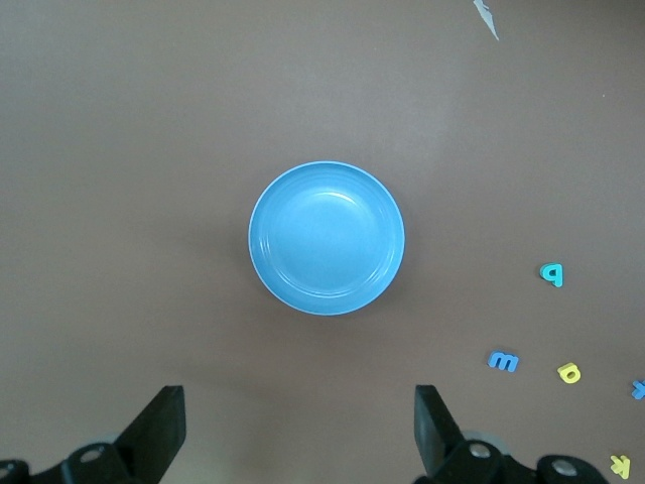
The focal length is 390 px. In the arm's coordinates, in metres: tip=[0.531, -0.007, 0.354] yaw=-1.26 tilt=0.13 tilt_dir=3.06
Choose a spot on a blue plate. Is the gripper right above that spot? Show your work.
Blue plate: at (327, 238)
Spot straight below the gripper: (331, 236)
Offset right in the image ≈ -0.006 m
Offset up in the image ≈ -0.001 m
Image right, in the arm's axes = (cos(yaw), sin(yaw)) = (cos(-1.26), sin(-1.26)) = (0.306, -0.952)
Image up, in the arm's axes = (-sin(yaw), cos(yaw)) = (0.952, 0.306)
Move = offset right * image right + offset up * image up = -0.006 * (0.306, -0.952) + (-0.001) * (0.952, 0.306) = (-0.003, 0.005) m
Target = tip + move = (0.531, -0.007) + (-0.003, 0.005) = (0.528, -0.002) m
Distance to move = sqrt((-0.003)^2 + 0.005^2) = 0.006 m
Lined up (within 0.02 m)? 0.006 < 0.02, so yes
